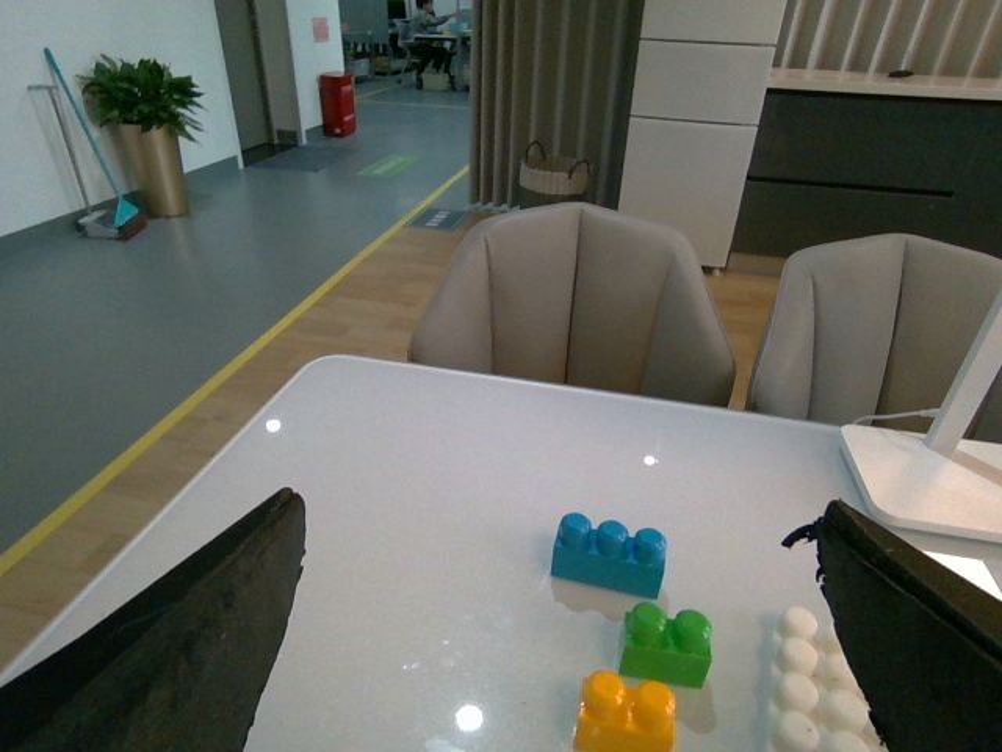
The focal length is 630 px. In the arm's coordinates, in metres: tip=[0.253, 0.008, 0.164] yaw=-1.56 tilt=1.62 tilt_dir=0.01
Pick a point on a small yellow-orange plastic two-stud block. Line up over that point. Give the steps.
Small yellow-orange plastic two-stud block: at (627, 713)
Going straight down, the gripper lands: below the picture
Gap right in the picture ≈ 0.082 m
Gap up in the picture ≈ 0.173 m
Picture right, in the arm's axes = (cos(yaw), sin(yaw)) = (cos(-1.56), sin(-1.56)) = (0.011, -1.000)
Picture up, in the arm's axes = (-sin(yaw), cos(yaw)) = (1.000, 0.011)
Move = gap right × picture right + gap up × picture up = 0.082 × (0.011, -1.000) + 0.173 × (1.000, 0.011) = (0.174, -0.080) m
New position = tip + move = (0.253, 0.008) + (0.174, -0.080) = (0.427, -0.072) m
Length of the move = √(0.174² + (-0.080)²) = 0.192 m
Lined up already (within 0.02 m)? 0.192 ≥ 0.02, so no
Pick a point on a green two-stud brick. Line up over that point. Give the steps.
Green two-stud brick: at (669, 643)
Going straight down, the gripper lands: below the picture
Gap right in the picture ≈ 0.125 m
Gap up in the picture ≈ 0.232 m
Picture right, in the arm's axes = (cos(yaw), sin(yaw)) = (cos(-1.56), sin(-1.56)) = (0.011, -1.000)
Picture up, in the arm's axes = (-sin(yaw), cos(yaw)) = (1.000, 0.011)
Move = gap right × picture right + gap up × picture up = 0.125 × (0.011, -1.000) + 0.232 × (1.000, 0.011) = (0.233, -0.122) m
New position = tip + move = (0.253, 0.008) + (0.233, -0.122) = (0.486, -0.114) m
Length of the move = √(0.233² + (-0.122)²) = 0.263 m
Lined up already (within 0.02 m)? 0.263 ≥ 0.02, so no
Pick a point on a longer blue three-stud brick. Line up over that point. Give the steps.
Longer blue three-stud brick: at (609, 552)
Going straight down, the gripper lands: below the picture
Gap right in the picture ≈ 0.093 m
Gap up in the picture ≈ 0.315 m
Picture right, in the arm's axes = (cos(yaw), sin(yaw)) = (cos(-1.56), sin(-1.56)) = (0.011, -1.000)
Picture up, in the arm's axes = (-sin(yaw), cos(yaw)) = (1.000, 0.011)
Move = gap right × picture right + gap up × picture up = 0.093 × (0.011, -1.000) + 0.315 × (1.000, 0.011) = (0.316, -0.090) m
New position = tip + move = (0.253, 0.008) + (0.316, -0.090) = (0.569, -0.082) m
Length of the move = √(0.316² + (-0.090)²) = 0.329 m
Lined up already (within 0.02 m)? 0.329 ≥ 0.02, so no
